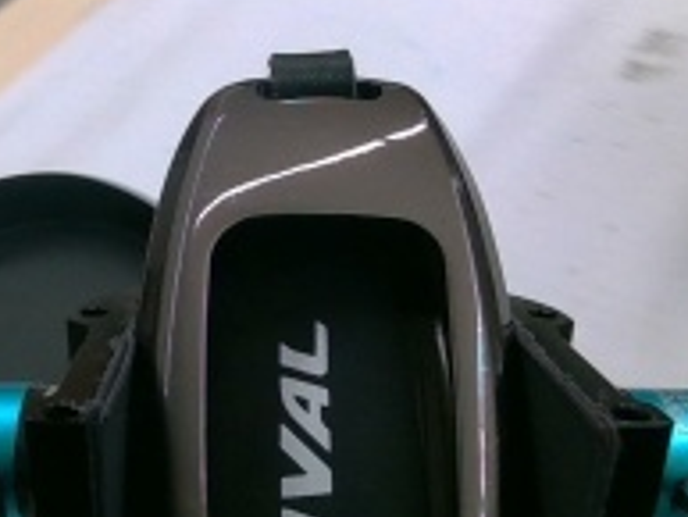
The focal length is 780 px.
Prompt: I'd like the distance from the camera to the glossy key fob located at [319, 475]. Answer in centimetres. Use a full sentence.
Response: The estimated depth of the glossy key fob located at [319, 475] from the camera is 8.2 cm.

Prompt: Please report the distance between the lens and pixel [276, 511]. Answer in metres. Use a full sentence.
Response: Pixel [276, 511] lies at roughly 0.080 m from the camera.

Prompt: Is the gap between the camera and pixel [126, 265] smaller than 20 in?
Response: Yes

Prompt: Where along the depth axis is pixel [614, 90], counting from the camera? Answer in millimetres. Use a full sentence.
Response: Looking through the camera, pixel [614, 90] is about 428 mm away.

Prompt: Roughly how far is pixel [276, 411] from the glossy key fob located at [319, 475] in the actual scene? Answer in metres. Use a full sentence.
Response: The vector from pixel [276, 411] to the glossy key fob located at [319, 475] has a length of 0.008 m.

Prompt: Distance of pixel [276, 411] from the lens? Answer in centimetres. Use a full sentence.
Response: From the viewpoint of this photo, pixel [276, 411] is 8.3 cm away.

